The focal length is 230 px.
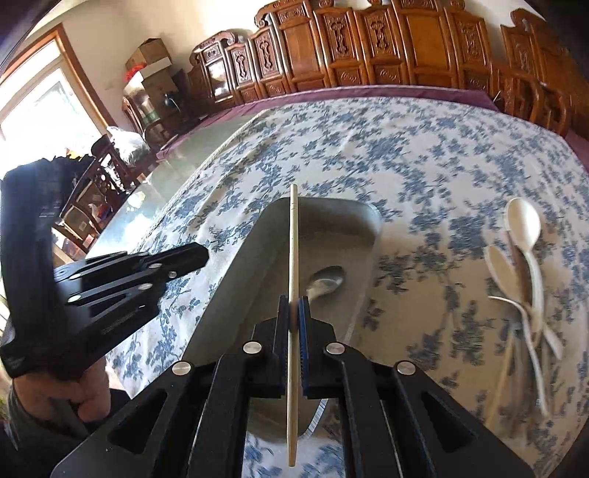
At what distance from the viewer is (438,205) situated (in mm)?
233

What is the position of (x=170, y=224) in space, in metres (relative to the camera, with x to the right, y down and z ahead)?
(-0.242, -0.046, 0.402)

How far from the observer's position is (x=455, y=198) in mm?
229

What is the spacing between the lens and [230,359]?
72 millimetres

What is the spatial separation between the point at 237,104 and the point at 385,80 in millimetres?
1052

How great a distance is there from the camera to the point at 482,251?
180mm

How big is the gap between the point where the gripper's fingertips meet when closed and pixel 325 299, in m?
0.090

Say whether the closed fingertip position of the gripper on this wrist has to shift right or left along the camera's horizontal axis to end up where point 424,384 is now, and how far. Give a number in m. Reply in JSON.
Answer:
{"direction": "right", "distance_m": 0.042}

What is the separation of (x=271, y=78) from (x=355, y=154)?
1.256 metres

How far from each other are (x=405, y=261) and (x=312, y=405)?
0.530 feet

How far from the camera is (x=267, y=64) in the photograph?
1.082 meters

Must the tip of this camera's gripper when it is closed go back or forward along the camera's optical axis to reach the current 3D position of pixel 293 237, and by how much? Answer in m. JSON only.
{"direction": "forward", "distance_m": 0.025}

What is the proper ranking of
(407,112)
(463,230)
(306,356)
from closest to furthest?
(306,356)
(463,230)
(407,112)

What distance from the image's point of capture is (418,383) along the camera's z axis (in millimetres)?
56

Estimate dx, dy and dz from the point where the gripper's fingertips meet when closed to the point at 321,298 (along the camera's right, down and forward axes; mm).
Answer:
(26, 12, 85)

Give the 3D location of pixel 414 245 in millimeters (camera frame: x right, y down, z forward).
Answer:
(127, -3, 215)

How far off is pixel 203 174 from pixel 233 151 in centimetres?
9.5

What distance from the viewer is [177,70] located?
134.6 cm

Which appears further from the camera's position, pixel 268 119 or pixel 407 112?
pixel 268 119

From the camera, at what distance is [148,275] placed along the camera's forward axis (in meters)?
0.119

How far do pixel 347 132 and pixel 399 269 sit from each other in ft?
1.028

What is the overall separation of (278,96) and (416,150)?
1.220m

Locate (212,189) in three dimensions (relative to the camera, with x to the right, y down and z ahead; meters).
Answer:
(-0.156, -0.113, 0.409)

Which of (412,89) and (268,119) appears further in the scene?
(412,89)

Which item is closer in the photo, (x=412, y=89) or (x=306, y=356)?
(x=306, y=356)

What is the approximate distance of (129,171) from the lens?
128.8 cm

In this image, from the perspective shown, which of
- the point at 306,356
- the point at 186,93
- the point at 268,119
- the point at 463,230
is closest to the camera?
the point at 306,356
